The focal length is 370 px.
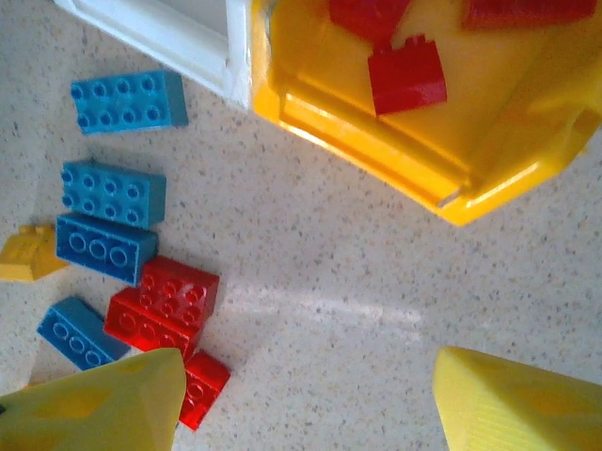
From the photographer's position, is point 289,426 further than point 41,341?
No

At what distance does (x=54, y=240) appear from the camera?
26.8 cm

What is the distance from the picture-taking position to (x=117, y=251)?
0.24m

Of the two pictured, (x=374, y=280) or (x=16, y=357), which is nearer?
(x=374, y=280)

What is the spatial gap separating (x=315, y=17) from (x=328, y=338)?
0.19 meters

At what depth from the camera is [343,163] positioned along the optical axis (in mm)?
214

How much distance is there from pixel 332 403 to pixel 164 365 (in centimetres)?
21.2

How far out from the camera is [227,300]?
259mm

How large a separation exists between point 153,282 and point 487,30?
0.24 m

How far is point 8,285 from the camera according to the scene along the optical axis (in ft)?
1.00

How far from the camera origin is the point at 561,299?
0.21 metres

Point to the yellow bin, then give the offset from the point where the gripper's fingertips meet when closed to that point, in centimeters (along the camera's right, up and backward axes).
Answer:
(376,141), offset (3.2, 7.4, -7.3)

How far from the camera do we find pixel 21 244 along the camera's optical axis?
261 mm

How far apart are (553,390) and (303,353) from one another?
20.2 centimetres

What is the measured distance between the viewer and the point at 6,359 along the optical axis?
0.33 meters

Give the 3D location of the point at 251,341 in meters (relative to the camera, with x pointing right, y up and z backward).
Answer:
(-0.036, -0.081, -0.264)

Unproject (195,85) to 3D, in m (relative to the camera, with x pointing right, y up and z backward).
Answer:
(-0.065, 0.087, -0.221)
